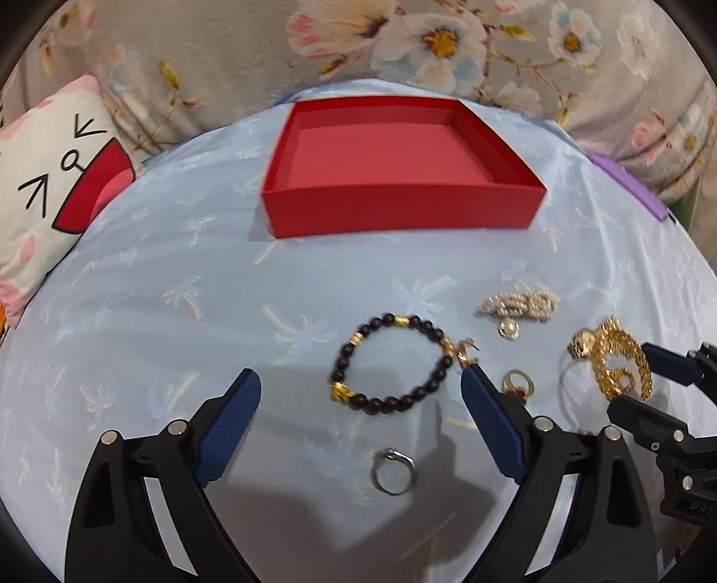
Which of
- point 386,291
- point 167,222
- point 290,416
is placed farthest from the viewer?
point 167,222

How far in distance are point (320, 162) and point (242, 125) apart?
8.43 inches

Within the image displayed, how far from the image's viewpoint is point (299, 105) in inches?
12.57

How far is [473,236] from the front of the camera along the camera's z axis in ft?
0.721

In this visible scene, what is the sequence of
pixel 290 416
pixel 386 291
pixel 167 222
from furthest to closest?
pixel 167 222
pixel 386 291
pixel 290 416

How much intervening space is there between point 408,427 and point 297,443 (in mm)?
55

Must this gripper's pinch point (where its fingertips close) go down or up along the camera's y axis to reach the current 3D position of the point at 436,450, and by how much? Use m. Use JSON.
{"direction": "down", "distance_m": 0.043}

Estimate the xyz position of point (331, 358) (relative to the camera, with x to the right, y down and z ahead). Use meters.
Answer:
(-0.015, 0.038, 0.150)

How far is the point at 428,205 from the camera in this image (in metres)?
0.202

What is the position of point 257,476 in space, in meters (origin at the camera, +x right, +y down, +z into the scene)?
(-0.049, 0.090, 0.106)

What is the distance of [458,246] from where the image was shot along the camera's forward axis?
8.29 inches

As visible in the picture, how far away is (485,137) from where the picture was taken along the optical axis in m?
0.273

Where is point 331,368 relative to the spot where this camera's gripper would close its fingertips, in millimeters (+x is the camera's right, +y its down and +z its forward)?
(-14, 7, 16)

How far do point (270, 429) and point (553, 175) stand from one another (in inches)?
17.76

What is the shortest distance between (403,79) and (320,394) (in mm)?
515

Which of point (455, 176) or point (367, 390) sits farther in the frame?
point (455, 176)

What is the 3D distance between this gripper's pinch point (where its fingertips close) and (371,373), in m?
0.018

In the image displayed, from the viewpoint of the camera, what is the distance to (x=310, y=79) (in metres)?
0.373

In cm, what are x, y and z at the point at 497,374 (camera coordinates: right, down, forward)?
(8.0, 4.8, 14.0)

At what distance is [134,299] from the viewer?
7.01 inches

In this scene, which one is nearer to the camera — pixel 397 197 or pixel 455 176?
pixel 397 197

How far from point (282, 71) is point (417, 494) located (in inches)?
21.80

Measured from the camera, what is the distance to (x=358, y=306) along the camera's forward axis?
0.174 metres

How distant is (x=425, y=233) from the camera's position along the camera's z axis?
8.68 inches

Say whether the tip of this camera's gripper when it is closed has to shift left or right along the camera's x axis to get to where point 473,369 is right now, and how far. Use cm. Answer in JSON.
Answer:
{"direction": "right", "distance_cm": 4.5}

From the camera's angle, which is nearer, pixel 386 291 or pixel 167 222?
pixel 386 291

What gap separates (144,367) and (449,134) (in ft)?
1.447
